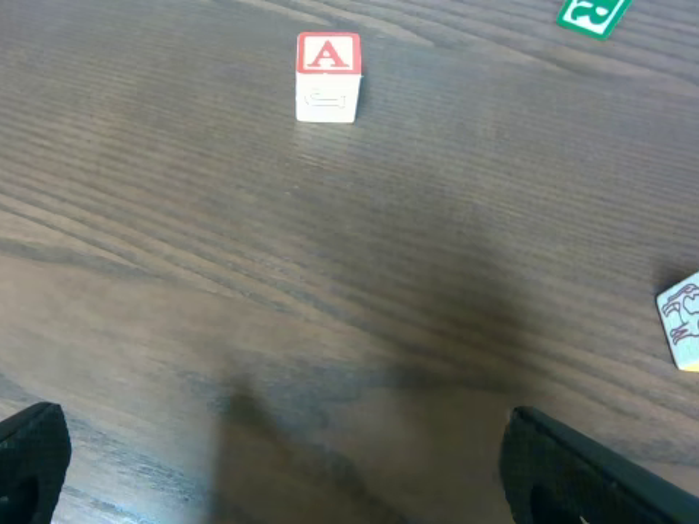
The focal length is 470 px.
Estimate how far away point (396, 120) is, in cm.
24.1
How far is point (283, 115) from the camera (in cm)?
24.4
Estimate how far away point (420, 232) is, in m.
0.210
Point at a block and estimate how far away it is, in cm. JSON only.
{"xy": [326, 50], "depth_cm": 22.2}
